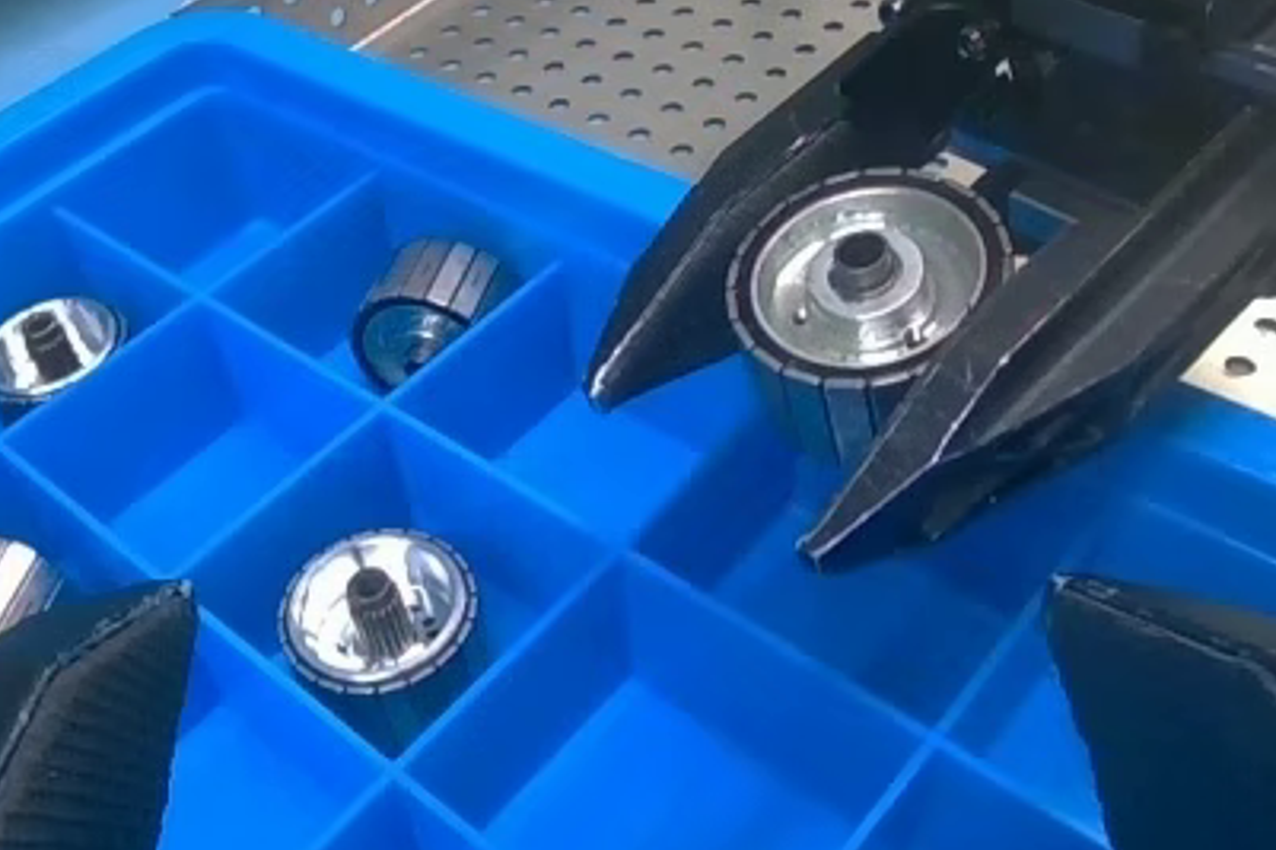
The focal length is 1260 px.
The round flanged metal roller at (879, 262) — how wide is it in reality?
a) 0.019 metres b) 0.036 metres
b
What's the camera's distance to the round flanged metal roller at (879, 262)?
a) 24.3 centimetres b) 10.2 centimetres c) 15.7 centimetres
c
